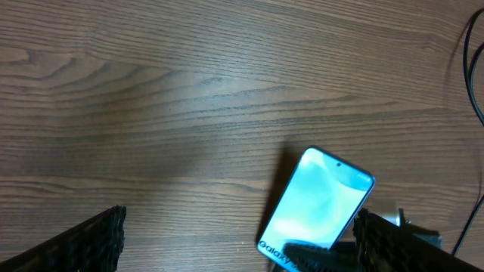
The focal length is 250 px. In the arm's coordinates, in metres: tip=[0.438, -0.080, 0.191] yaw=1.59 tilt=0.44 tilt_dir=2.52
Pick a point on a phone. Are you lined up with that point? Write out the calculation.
Phone: pixel (330, 186)
Where the gripper would land: (195, 147)
Error right in the picture ~ 0.134 m
Error up in the picture ~ -0.036 m
Picture right, in the arm's axes = (cos(yaw), sin(yaw)) = (cos(1.59), sin(1.59)) = (-0.019, 1.000)
Picture up, in the arm's axes = (-sin(yaw), cos(yaw)) = (-1.000, -0.019)
Move = error right * picture right + error up * picture up = 0.134 * (-0.019, 1.000) + (-0.036) * (-1.000, -0.019) = (0.033, 0.135) m
Target = tip + move = (0.438, -0.080) + (0.033, 0.135) = (0.471, 0.055) m
Length of the move = sqrt(0.033**2 + 0.135**2) = 0.139 m
Lined up (within 0.02 m)? 0.139 >= 0.02, so no
